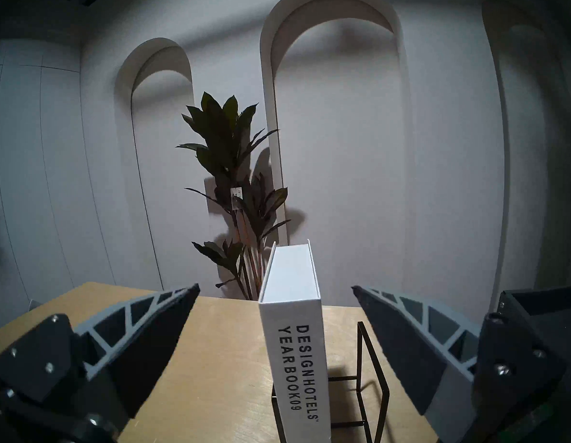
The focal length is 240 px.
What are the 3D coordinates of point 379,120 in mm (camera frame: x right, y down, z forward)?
(563, -607, 1352)

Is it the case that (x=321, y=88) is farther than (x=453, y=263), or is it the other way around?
(x=321, y=88)

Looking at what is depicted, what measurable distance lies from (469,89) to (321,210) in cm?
109.2

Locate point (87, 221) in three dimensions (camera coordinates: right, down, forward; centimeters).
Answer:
(-173.0, -0.4, 181.4)

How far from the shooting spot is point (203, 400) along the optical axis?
1.133 ft

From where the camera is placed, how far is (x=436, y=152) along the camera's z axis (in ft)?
3.77

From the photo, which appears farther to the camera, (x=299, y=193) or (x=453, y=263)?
(x=299, y=193)

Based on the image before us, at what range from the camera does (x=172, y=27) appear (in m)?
1.37

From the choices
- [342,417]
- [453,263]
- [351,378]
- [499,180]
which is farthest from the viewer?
[453,263]

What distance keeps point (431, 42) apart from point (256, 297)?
182.2 cm

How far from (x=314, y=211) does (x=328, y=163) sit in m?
0.33

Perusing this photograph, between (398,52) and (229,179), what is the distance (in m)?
1.23

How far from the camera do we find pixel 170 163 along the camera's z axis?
5.942ft

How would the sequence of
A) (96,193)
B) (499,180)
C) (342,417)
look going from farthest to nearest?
(96,193) > (499,180) > (342,417)

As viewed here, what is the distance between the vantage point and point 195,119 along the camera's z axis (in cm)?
110.7

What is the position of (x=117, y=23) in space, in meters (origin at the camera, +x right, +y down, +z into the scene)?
(-1.370, -1.624, 1.460)

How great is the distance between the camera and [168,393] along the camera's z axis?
1.174 feet

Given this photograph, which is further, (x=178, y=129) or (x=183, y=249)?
(x=183, y=249)

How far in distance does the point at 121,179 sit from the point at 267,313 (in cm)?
210.7

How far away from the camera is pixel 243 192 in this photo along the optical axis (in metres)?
1.37

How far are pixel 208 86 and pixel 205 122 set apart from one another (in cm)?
48.2

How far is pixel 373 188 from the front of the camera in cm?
145.0

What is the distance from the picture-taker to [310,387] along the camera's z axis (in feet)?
0.60
